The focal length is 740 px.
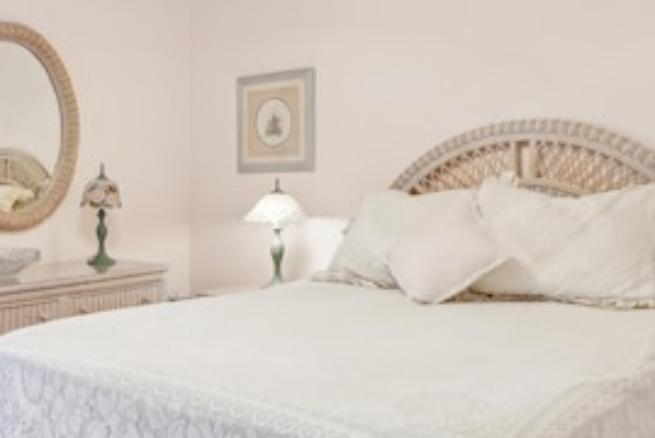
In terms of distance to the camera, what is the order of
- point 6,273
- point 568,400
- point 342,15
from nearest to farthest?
point 568,400 < point 6,273 < point 342,15

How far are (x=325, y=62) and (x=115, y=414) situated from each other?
2.78m

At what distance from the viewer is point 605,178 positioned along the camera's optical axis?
3244 mm

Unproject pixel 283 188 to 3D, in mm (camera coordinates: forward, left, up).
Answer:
(4258, 265, 180)

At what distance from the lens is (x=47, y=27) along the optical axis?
386 centimetres

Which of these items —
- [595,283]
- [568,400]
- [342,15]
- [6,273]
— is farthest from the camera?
[342,15]

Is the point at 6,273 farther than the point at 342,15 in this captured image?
No

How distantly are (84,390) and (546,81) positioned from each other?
2493 millimetres

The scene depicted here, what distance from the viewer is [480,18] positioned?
3577mm

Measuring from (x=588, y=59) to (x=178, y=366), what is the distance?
7.81 feet

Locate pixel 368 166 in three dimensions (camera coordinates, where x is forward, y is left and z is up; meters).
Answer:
(3.96, -0.20, 0.28)

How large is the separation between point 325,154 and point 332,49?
22.7 inches

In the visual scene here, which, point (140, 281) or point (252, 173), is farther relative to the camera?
point (252, 173)

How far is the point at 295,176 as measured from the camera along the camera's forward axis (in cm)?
422

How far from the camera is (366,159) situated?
3.96 meters

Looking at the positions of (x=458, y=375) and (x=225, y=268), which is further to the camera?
(x=225, y=268)

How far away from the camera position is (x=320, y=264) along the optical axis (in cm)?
414

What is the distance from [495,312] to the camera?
254 centimetres

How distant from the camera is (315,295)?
283 cm

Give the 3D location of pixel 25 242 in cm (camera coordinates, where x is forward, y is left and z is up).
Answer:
(381, 162, -12)

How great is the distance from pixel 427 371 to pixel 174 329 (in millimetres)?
756

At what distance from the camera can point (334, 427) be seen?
4.62ft

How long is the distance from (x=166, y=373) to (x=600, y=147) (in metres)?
2.25
